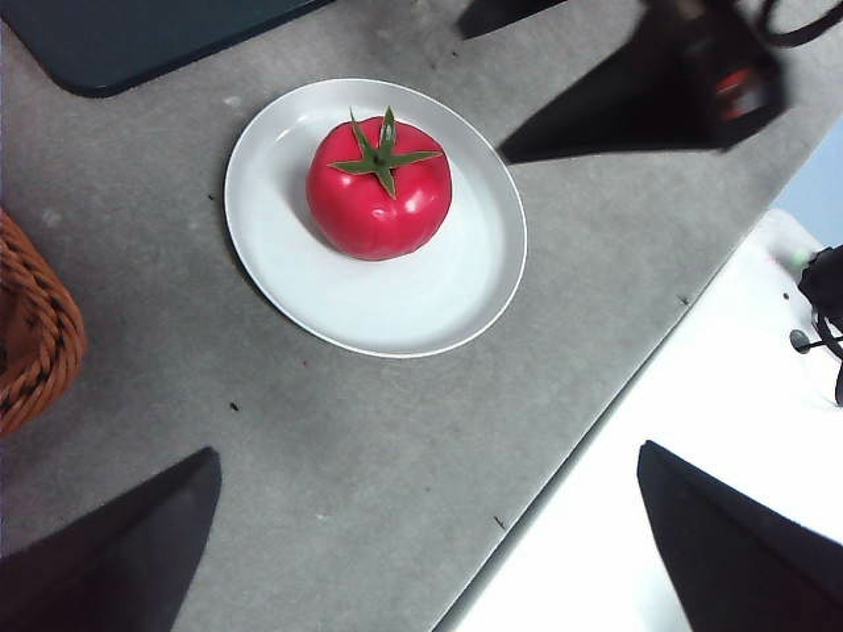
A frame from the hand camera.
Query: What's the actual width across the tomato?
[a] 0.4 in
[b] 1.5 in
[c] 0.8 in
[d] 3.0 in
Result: d
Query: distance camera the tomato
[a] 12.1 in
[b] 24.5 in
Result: a
